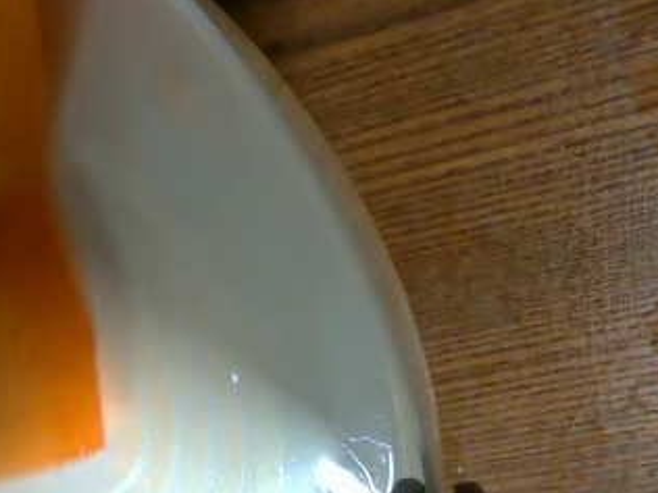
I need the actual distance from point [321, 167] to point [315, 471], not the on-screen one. Roughly 5.8 centimeters.
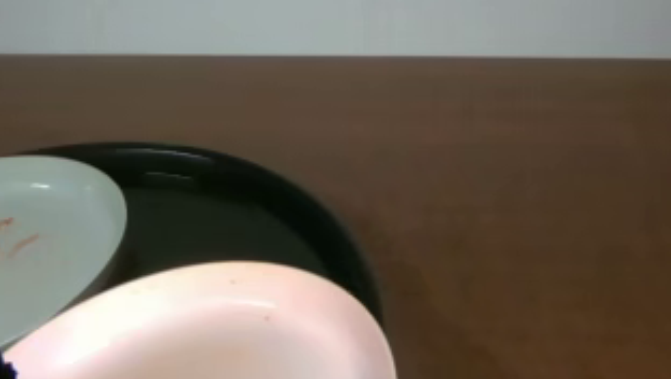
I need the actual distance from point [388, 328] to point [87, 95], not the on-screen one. Roughly 38.3 centimeters.
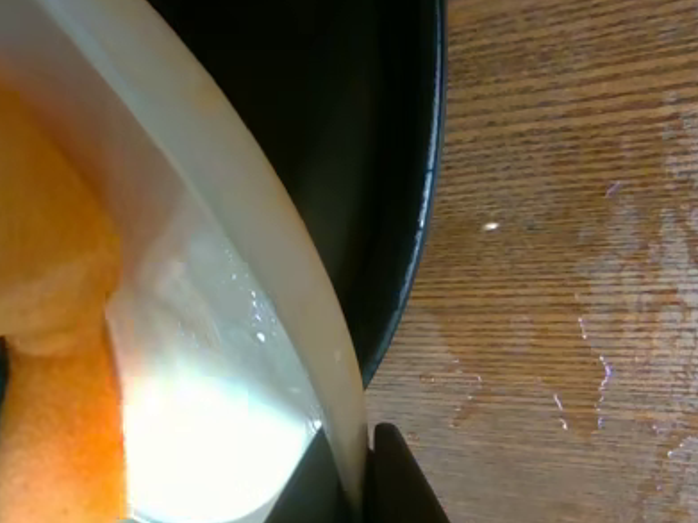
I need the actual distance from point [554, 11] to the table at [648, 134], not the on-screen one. Roughly 3.1 centimeters.
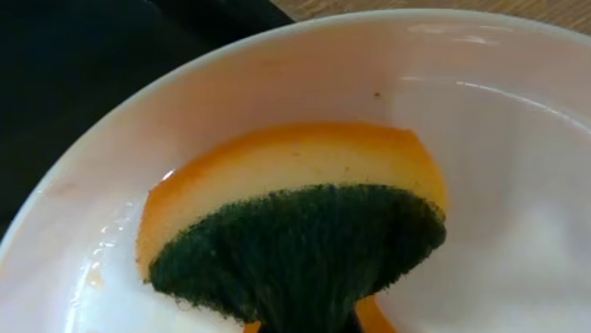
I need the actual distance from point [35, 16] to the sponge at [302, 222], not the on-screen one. Roughly 11.4 centimeters.
